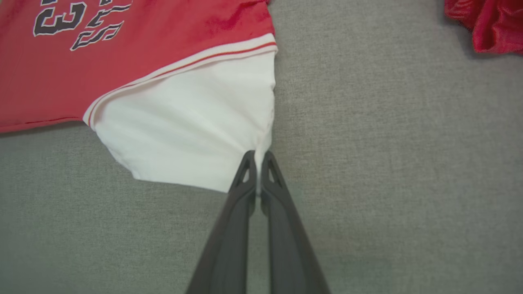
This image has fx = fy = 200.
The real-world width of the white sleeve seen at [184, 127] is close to 13.3 cm.
